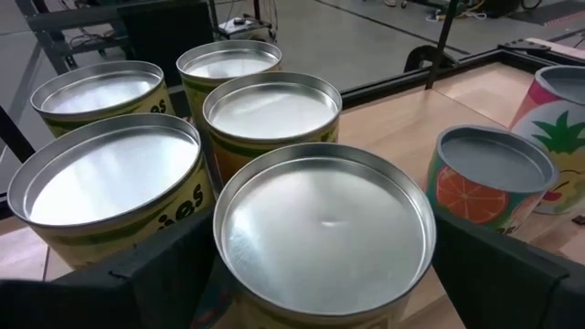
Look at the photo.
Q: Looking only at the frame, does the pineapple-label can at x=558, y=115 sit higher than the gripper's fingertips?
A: yes
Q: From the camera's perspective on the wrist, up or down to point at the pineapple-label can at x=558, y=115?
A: up
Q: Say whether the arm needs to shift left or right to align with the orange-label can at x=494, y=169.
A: right
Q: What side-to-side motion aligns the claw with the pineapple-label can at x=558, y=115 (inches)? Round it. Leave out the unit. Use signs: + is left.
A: -6
